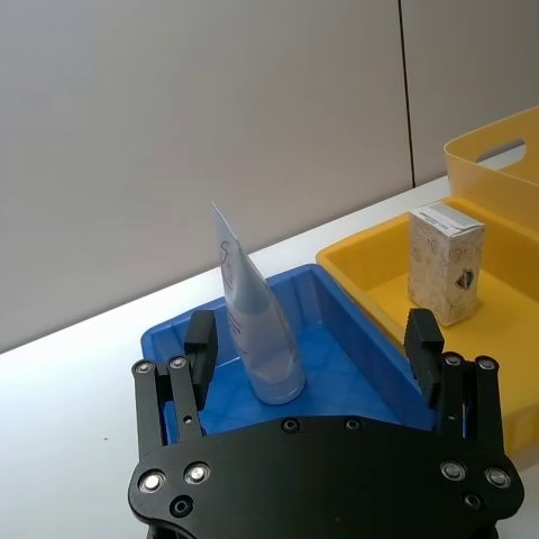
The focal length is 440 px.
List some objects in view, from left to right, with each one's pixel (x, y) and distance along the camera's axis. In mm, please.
clear plastic tube: [264, 339], 332 mm
blue plastic tray: [352, 368], 395 mm
small beige box: [446, 244], 369 mm

